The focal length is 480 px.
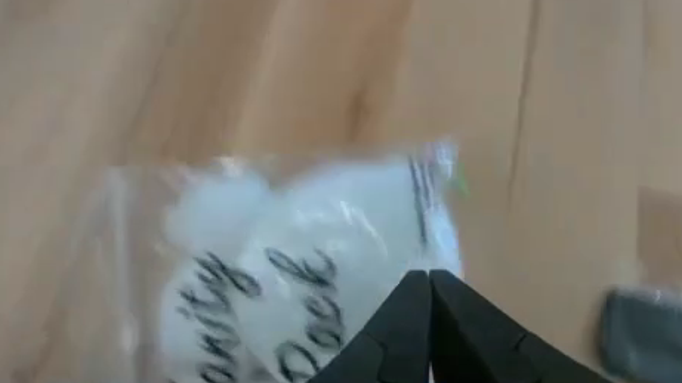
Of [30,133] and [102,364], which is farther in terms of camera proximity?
[30,133]

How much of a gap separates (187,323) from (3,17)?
0.13 m

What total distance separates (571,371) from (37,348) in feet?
0.46

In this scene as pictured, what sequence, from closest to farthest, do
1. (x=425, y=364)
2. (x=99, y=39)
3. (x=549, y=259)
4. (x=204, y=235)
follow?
(x=425, y=364) → (x=204, y=235) → (x=549, y=259) → (x=99, y=39)

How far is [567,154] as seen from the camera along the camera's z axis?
0.16 metres

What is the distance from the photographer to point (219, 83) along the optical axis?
0.542 ft

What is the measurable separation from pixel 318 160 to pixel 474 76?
0.06m

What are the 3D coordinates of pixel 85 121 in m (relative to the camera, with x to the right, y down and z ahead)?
(-0.080, -0.022, 0.160)

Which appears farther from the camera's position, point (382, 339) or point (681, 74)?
point (681, 74)

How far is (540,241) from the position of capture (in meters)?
0.15

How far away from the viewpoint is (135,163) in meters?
0.16

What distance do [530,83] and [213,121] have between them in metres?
0.11

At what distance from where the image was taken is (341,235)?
0.380 feet

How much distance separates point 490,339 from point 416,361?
1.3cm

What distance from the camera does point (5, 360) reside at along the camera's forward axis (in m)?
0.14

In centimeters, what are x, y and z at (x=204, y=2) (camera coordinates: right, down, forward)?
(-4.7, -6.7, 17.5)

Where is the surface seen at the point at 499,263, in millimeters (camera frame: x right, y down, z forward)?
(50, 23, 146)

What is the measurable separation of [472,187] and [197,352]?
3.73 inches

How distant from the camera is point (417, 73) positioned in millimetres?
168

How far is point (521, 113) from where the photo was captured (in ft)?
0.54

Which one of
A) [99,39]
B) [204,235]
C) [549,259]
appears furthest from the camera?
[99,39]

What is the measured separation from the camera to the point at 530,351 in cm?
6.5
